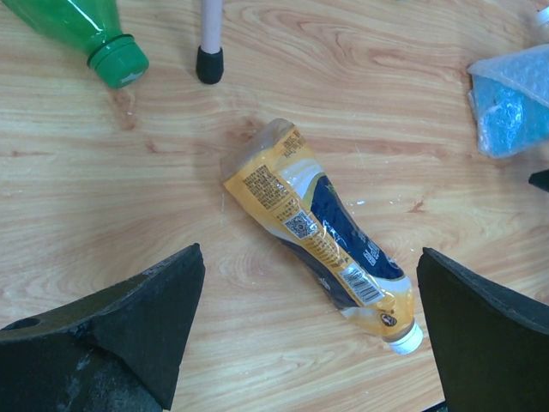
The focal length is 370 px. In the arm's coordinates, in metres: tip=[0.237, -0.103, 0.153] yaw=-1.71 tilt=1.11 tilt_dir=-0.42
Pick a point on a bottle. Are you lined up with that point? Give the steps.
Bottle: at (81, 21)
Going straight down, the gripper lands at: (213, 256)
Error right in the image: about -0.094 m
Error up in the image: about 0.128 m
Image right, in the arm's axes = (cos(yaw), sin(yaw)) = (cos(-1.71), sin(-1.71)) = (-0.139, -0.990)
Image up, in the arm's axes = (-sin(yaw), cos(yaw)) = (0.990, -0.139)
Move = error right * image right + error up * image up = -0.094 * (-0.139, -0.990) + 0.128 * (0.990, -0.139) = (0.140, 0.075) m
New position = tip + move = (0.237, -0.103) + (0.140, 0.075) = (0.377, -0.028) m
Length of the move = sqrt(0.140^2 + 0.075^2) = 0.159 m
Lined up (within 0.02 m)? 0.159 >= 0.02, so no
